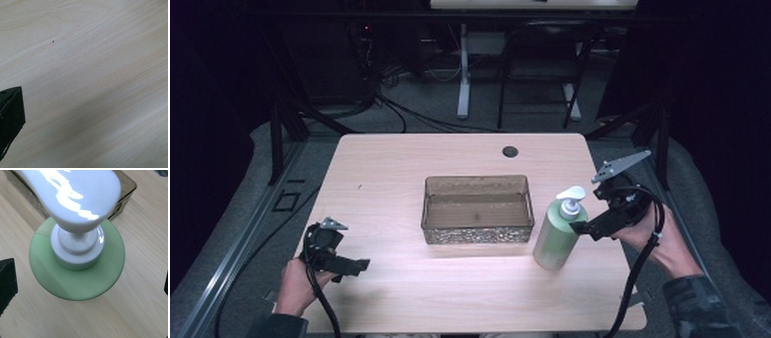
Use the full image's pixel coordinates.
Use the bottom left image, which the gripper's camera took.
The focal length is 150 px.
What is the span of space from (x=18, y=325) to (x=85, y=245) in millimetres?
249

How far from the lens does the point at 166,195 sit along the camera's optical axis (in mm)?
369

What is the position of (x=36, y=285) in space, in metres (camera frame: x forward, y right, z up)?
(0.291, -0.092, -0.062)

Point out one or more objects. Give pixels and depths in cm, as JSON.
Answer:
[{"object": "bin", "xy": [127, 191], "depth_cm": 29.9}, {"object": "bottle", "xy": [77, 264], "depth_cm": 10.6}]

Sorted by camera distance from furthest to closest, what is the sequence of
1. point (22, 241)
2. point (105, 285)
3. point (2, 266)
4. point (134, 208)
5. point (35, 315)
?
point (134, 208) → point (22, 241) → point (35, 315) → point (105, 285) → point (2, 266)

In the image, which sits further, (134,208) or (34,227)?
(134,208)

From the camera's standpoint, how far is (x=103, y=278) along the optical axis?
0.400ft

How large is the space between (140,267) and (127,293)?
0.196 feet

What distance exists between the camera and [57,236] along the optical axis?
102 millimetres

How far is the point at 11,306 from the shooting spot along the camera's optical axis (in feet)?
0.906

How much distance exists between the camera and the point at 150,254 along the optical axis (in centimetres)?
32.3

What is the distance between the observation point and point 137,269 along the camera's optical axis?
1.024ft

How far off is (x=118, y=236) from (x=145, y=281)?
209 millimetres

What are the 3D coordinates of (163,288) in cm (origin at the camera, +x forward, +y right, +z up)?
(30.4, 15.5, -6.6)

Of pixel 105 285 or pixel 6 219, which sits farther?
pixel 6 219

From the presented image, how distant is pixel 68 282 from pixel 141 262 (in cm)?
23.7

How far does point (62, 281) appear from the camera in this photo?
119 millimetres

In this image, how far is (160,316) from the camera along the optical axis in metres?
0.288
